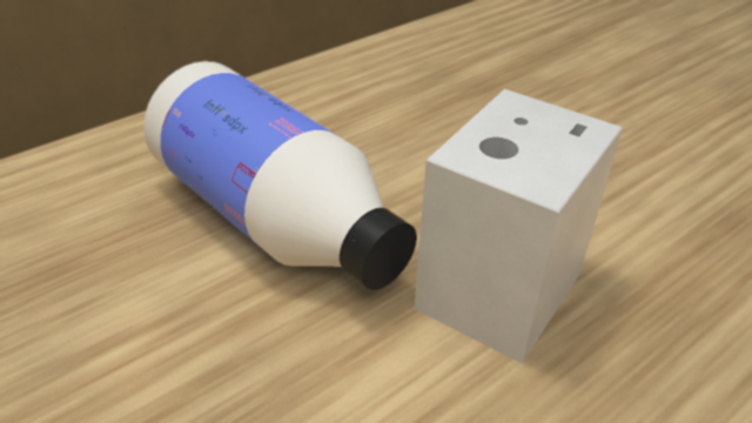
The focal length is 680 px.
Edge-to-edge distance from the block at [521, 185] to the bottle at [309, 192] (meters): 0.006
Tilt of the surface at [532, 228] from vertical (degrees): 0
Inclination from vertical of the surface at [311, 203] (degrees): 41
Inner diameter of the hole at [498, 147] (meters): 0.014
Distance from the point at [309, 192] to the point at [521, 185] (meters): 0.083
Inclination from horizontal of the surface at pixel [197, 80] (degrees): 9
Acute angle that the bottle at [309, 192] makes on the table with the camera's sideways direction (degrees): 46
